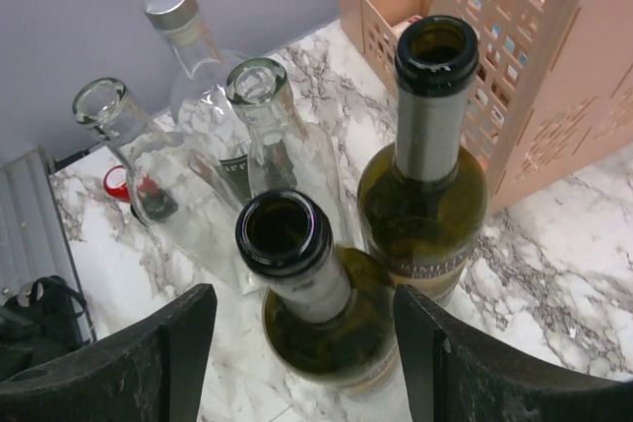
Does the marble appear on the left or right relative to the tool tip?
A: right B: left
A
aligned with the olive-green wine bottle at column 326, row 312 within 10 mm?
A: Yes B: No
B
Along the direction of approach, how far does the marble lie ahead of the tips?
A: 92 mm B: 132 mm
B
